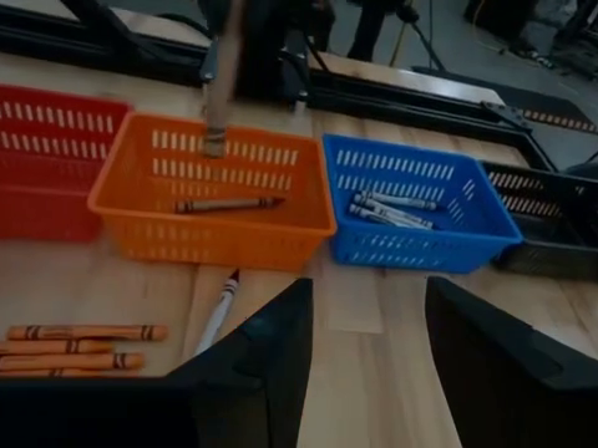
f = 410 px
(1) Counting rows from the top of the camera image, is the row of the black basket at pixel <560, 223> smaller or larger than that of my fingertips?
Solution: smaller
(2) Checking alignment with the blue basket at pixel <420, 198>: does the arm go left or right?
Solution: right
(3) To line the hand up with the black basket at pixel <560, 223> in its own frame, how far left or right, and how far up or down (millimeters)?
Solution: right 242 millimeters, down 98 millimeters
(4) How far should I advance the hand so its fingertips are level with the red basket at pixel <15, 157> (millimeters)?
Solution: roughly 222 millimeters
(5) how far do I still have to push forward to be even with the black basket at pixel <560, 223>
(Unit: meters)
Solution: roughly 0.321 meters
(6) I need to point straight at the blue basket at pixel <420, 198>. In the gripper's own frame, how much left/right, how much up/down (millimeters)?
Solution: right 79 millimeters, down 61 millimeters
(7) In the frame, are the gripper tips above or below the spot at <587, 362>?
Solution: above
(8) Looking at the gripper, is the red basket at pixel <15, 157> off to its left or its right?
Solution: left
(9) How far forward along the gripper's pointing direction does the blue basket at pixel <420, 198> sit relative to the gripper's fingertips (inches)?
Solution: roughly 11.5 inches
